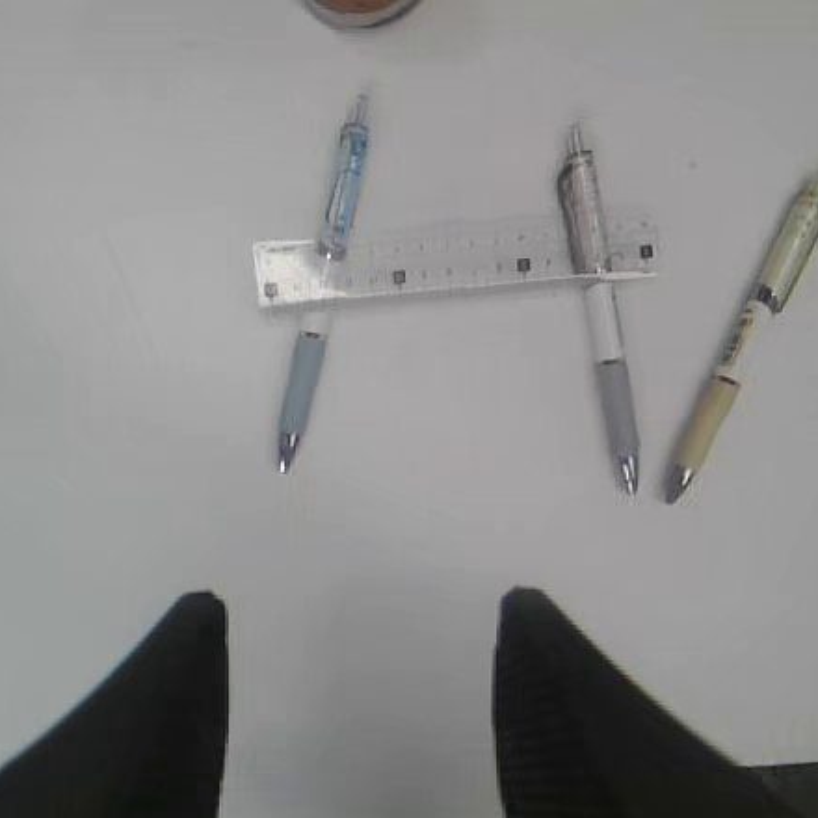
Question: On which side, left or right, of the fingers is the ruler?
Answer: right

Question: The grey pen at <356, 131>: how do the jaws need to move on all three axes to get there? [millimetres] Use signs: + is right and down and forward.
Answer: -1, -49, +270

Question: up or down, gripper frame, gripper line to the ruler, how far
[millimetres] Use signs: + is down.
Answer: -3

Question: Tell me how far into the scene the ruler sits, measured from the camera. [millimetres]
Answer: 365

